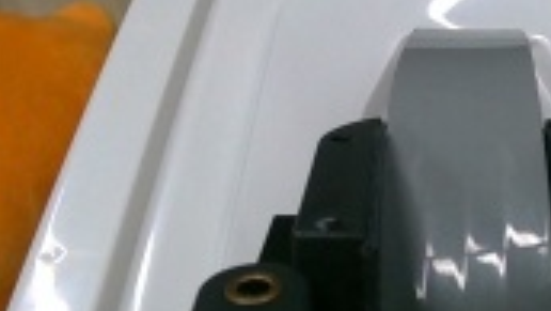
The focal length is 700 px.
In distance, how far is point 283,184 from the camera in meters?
0.163

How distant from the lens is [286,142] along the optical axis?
16.9 centimetres

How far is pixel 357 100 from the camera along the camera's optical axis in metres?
0.174

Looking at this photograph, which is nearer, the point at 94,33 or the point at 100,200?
the point at 100,200

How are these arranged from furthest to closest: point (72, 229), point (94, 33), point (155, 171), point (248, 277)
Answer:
1. point (94, 33)
2. point (155, 171)
3. point (72, 229)
4. point (248, 277)

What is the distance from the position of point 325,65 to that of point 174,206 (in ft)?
0.176

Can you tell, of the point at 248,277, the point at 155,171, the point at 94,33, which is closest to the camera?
the point at 248,277

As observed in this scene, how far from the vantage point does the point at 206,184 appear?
16.3 cm

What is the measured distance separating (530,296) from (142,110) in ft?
0.358

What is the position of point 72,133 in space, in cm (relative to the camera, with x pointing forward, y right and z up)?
(26.8, -7.2, 0.8)

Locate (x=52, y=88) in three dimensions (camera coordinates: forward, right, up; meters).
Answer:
(0.273, -0.080, 0.025)

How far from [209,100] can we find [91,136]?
0.099ft

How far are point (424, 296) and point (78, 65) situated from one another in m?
0.229

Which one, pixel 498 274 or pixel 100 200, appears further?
pixel 100 200

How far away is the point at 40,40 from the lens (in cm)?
28.6

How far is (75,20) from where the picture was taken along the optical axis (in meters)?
0.316

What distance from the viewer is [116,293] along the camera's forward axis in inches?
5.28

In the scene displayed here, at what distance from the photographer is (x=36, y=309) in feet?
0.401

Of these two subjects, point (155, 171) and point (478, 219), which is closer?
point (478, 219)

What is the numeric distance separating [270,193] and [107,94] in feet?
0.149

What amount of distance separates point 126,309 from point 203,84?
0.212 feet

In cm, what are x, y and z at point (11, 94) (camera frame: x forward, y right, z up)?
(26.4, -9.2, 2.2)

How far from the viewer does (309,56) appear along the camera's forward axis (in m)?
0.183
